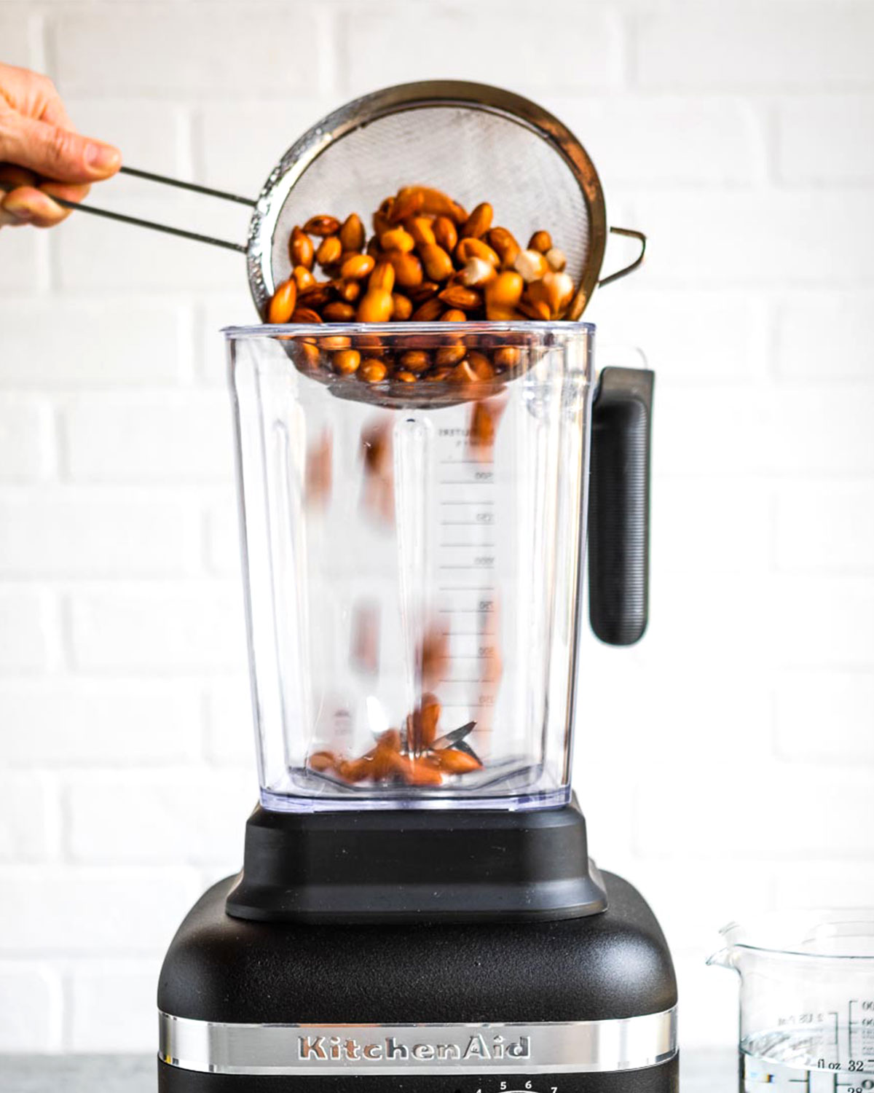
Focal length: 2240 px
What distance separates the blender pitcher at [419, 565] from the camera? Estimated at 829 mm.
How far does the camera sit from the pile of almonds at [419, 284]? Close to 832 mm.
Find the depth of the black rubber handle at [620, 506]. Depth: 862 mm.
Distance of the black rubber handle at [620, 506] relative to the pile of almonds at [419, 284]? Looks like 116 mm.
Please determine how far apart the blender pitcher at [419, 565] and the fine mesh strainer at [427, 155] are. 176 mm or so.
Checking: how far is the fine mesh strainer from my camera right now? About 894 mm from the camera.
